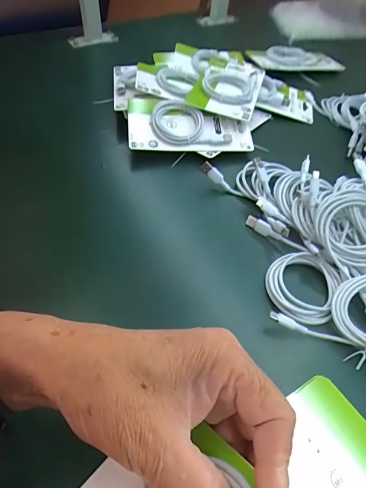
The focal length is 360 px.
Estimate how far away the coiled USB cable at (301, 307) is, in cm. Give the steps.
Edge pixels: (265, 283), (341, 283)
Actual size: about 7.9 cm
Size in pixels = 341 - 265 = 76 px
Distance from the camera = focal length * actual size / size in pixels = 360 * 7.9 / 76 = 37.4 cm
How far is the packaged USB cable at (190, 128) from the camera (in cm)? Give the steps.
Edge pixels: (127, 123), (248, 126)
Actual size: about 17.2 cm
Size in pixels = sqrt((248 - 127)^2 + (126 - 123)^2) = 121 px
Distance from the camera = focal length * actual size / size in pixels = 360 * 17.2 / 121 = 51.2 cm
